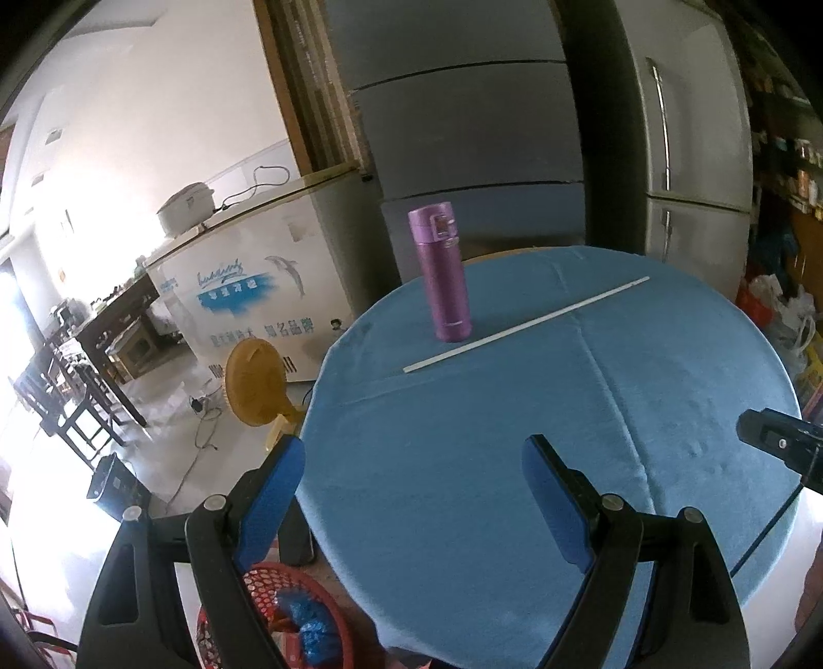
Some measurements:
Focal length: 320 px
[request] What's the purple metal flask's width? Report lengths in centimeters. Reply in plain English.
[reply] The true width of the purple metal flask is 6.0 cm.
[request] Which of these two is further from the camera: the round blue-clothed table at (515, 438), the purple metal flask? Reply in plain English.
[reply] Of the round blue-clothed table and the purple metal flask, the one sitting further away is the purple metal flask.
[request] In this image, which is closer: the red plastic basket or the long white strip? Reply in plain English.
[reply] Of the red plastic basket and the long white strip, nearest the camera position is the red plastic basket.
